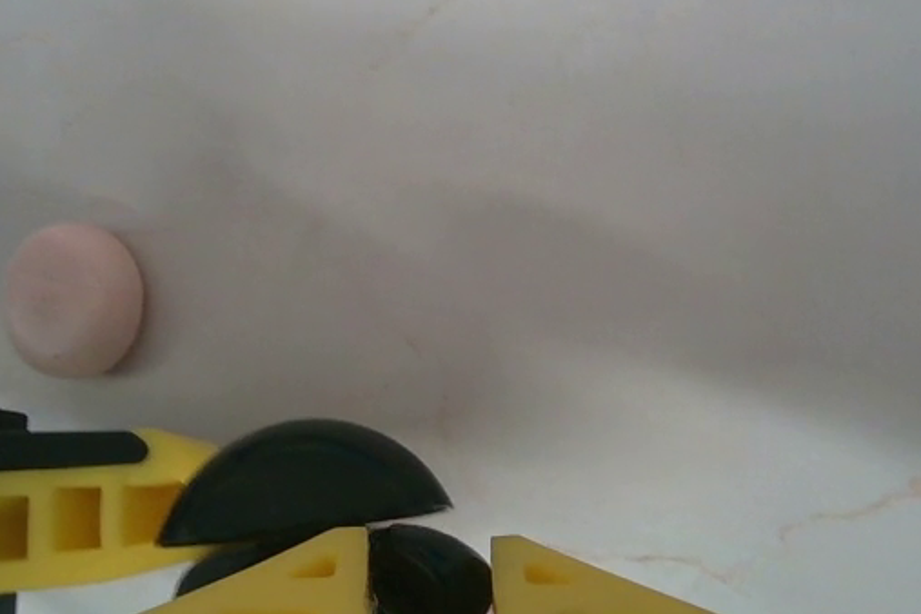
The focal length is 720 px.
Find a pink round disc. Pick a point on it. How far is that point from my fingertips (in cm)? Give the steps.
Where the fingertips would meet: at (435, 571), depth ≈ 9.4 cm
Pink round disc: at (75, 278), depth ≈ 21.5 cm
Forward = object depth - fingertip depth = 21.5 - 9.4 = 12.1 cm
Right of the fingertips ≈ -10.7 cm
Down from the fingertips ≈ -4.5 cm
Total distance = sqrt(forward^2 + right^2 + down^2) = sqrt(12.1^2 + (-10.7)^2 + (-4.5)^2) = 16.8 cm
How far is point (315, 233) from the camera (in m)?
0.207
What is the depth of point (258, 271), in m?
0.213
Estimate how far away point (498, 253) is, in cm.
18.7
